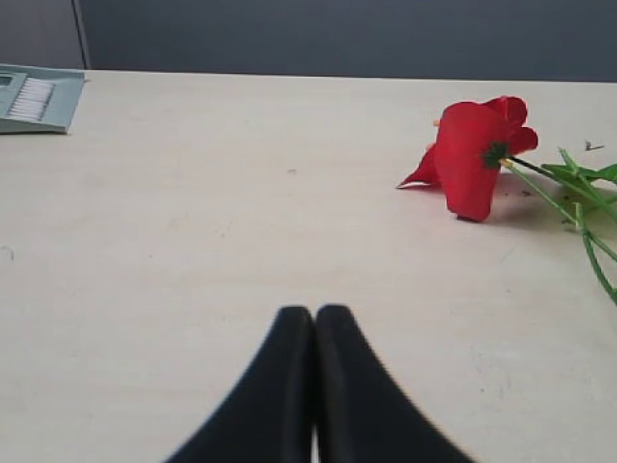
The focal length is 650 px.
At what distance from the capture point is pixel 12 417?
0.320 m

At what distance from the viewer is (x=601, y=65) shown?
86.7 centimetres

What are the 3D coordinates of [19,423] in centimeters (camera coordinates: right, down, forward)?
(-13.6, 9.0, 31.6)

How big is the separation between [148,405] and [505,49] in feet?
2.351

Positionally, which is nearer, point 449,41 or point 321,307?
point 321,307

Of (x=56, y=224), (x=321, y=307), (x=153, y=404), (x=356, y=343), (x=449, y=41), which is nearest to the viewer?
(x=356, y=343)

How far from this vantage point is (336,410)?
3.33 inches

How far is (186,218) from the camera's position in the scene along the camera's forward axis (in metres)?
0.453

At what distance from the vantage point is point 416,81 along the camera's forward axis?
25.73 inches

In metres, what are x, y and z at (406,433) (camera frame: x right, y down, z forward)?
(0.011, 0.023, 0.077)

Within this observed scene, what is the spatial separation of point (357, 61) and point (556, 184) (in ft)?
1.517

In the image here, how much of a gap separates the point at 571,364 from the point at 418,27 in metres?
0.606

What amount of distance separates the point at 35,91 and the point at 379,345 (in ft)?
1.383

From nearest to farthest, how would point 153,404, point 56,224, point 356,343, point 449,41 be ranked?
point 356,343 → point 153,404 → point 56,224 → point 449,41

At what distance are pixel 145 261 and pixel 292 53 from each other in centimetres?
55.3

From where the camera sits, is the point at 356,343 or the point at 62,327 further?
the point at 62,327

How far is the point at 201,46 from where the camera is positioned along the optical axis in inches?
35.47

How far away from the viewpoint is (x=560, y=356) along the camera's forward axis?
1.171 feet

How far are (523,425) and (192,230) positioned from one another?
0.776 feet

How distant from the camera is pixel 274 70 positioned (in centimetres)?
91.0

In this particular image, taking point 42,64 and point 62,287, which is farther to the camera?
point 42,64

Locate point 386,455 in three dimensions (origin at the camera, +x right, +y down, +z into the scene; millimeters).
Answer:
(8, 24, 73)

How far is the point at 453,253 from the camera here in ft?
1.400
